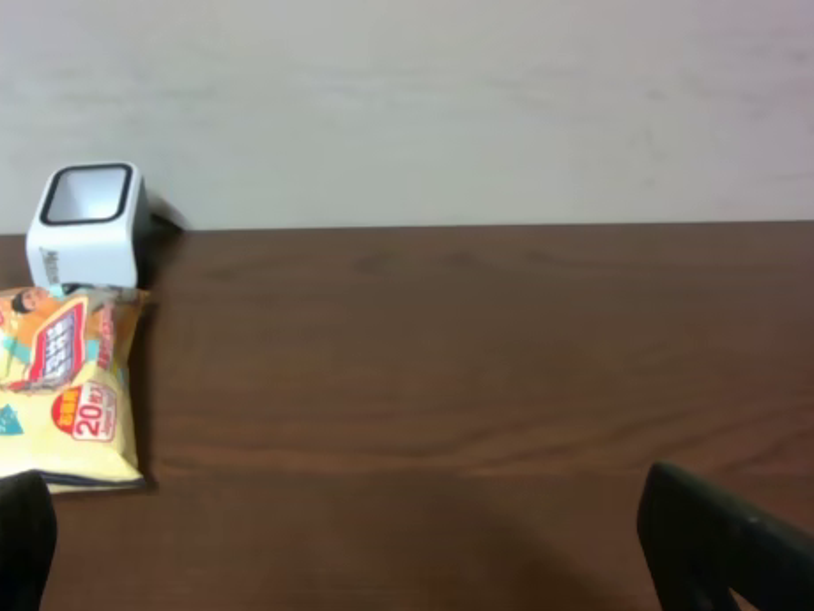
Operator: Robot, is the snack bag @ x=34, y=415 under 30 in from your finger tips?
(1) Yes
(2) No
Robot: (1) Yes
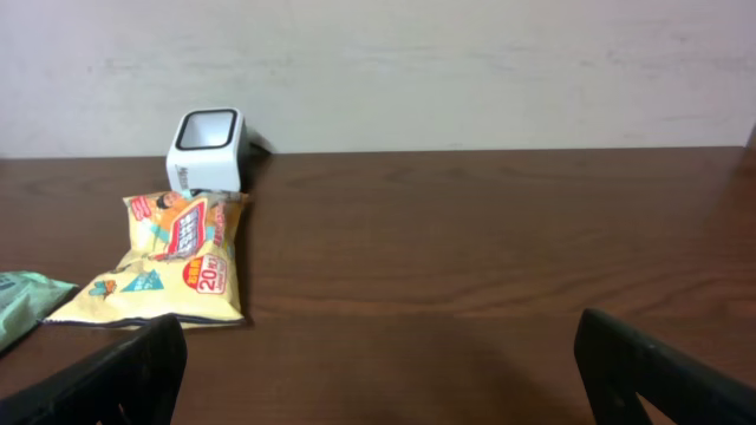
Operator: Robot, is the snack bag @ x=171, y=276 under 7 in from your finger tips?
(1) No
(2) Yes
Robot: (1) No
